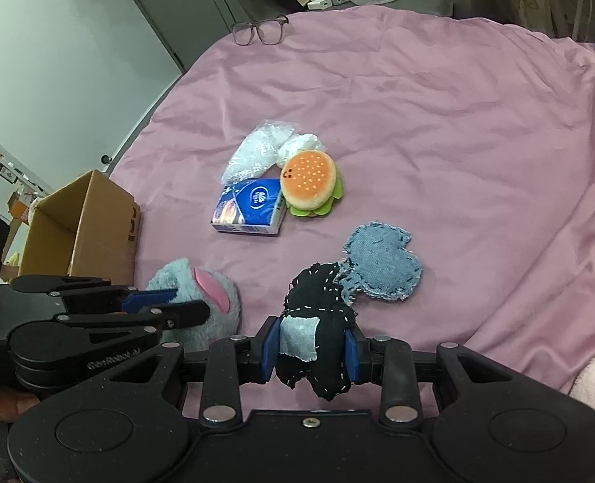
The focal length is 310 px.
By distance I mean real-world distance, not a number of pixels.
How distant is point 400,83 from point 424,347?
0.976ft

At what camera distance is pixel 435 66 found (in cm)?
32.1

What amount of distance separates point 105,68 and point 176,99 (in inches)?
42.40

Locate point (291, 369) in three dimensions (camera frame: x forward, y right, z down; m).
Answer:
(0.130, -0.003, 0.057)

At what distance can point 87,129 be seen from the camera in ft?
3.703

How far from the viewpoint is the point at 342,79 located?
0.363m

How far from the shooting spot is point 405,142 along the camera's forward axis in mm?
281

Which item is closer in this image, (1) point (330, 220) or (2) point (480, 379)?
(2) point (480, 379)

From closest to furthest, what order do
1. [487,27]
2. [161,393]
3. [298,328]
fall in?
[161,393]
[298,328]
[487,27]

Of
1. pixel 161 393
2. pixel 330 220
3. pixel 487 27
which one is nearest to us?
pixel 161 393

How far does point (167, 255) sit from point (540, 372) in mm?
368

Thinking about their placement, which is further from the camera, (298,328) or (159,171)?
(159,171)

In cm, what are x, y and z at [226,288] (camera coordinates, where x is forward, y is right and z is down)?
(25.3, -6.0, 3.9)

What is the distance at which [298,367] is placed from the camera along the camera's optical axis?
12.9cm

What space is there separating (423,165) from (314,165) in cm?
10.0

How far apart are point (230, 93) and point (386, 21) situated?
10.80 inches

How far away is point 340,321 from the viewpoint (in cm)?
12.6

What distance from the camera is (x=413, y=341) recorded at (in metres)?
0.195

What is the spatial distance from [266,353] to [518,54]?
458 millimetres

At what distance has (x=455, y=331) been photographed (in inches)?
7.31

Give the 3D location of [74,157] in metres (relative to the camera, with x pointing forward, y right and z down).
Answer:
(1.113, -1.020, -0.389)

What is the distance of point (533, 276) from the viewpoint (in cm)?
16.8

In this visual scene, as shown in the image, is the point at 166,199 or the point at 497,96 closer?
the point at 497,96
